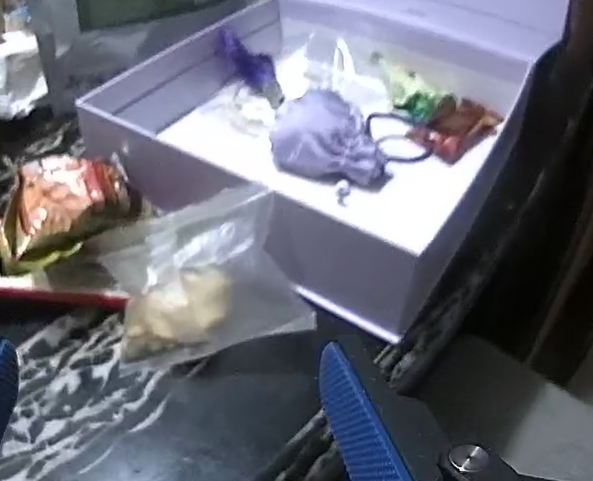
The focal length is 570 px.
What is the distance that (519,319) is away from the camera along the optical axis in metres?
0.813

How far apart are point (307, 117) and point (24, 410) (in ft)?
0.744

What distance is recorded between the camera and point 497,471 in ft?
0.269

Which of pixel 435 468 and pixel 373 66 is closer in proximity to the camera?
pixel 435 468

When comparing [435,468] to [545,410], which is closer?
[435,468]

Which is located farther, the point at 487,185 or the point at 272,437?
the point at 487,185

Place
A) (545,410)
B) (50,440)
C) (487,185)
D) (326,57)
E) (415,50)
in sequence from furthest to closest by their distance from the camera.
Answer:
(545,410), (326,57), (415,50), (487,185), (50,440)

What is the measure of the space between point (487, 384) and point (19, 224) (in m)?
0.486

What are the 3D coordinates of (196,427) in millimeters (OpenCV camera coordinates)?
(-40, 81, 234)

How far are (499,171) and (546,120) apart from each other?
108 mm

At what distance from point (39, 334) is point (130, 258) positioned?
0.071 metres

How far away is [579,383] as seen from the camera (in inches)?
41.79

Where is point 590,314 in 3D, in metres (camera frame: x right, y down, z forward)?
(0.500, 0.129, 0.863)

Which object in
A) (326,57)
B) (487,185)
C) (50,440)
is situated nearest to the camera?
(50,440)

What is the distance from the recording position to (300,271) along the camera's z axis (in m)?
0.281

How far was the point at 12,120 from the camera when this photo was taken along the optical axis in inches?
15.92

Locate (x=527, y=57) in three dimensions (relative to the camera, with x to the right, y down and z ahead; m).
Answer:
(0.168, -0.121, 0.364)

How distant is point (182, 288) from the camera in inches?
9.48

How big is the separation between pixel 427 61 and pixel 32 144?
30.2cm

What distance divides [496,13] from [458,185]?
1.007 feet

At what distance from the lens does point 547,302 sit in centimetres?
76.0

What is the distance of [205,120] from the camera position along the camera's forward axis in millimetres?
396

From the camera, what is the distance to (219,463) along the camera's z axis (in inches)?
8.77
